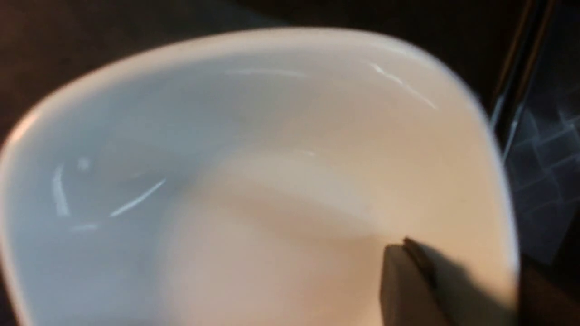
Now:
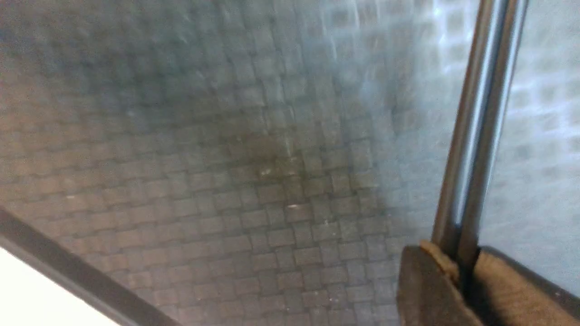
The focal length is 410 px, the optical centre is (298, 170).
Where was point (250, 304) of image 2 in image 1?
out of view
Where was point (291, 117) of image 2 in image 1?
out of view
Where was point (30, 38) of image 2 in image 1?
out of view
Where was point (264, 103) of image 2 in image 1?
out of view
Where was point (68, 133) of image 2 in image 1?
out of view
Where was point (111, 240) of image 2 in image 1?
out of view
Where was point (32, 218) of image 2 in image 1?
out of view
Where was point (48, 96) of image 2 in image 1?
out of view
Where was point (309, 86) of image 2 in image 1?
out of view
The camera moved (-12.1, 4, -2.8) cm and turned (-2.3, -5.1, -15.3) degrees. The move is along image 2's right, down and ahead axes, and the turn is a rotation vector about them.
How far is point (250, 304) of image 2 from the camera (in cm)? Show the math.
Same point in image 1: out of view, so can't triangulate
Estimated depth: about 19.7 cm
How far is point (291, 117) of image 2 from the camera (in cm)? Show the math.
Same point in image 1: out of view, so can't triangulate
Estimated depth: about 17.6 cm
